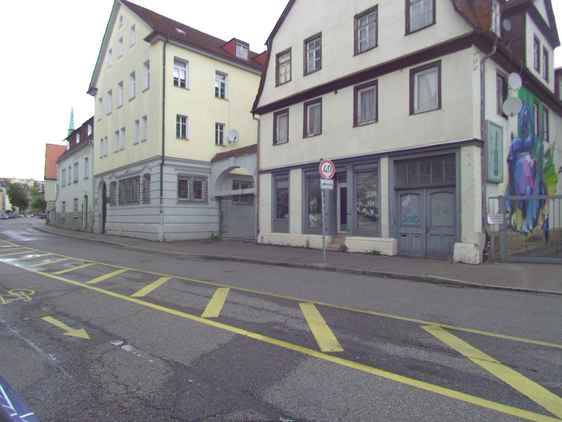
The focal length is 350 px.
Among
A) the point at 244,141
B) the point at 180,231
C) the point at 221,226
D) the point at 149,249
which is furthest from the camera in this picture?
the point at 244,141

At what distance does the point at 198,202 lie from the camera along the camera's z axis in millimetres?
20615

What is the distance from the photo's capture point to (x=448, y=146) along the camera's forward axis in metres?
11.0

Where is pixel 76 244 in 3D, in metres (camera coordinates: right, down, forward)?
(-11.46, 1.80, 19.44)

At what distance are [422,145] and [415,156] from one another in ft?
1.42

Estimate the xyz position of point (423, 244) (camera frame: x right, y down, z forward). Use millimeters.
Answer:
(4806, 1094, 11883)

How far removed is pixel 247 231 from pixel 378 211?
11437 mm

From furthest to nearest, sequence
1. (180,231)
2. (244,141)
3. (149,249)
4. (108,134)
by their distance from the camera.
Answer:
(108,134)
(244,141)
(180,231)
(149,249)

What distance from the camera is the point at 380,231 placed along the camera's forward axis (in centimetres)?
1282

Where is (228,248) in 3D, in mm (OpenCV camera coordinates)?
(-2425, 1672, 15988)

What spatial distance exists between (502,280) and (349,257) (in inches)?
189

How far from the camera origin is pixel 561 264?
1023 centimetres

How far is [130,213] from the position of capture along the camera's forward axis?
21.8 meters

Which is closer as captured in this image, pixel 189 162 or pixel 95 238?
pixel 189 162

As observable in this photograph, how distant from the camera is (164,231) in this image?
62.1 ft

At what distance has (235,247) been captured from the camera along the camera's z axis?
54.7ft

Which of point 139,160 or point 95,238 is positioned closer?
point 139,160

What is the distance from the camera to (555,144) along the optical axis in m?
17.1

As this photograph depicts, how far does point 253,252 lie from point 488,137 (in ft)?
29.6

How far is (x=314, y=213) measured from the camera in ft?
50.5

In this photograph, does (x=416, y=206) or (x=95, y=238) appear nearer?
(x=416, y=206)

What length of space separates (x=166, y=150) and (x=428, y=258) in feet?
46.5

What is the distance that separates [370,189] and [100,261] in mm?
9929
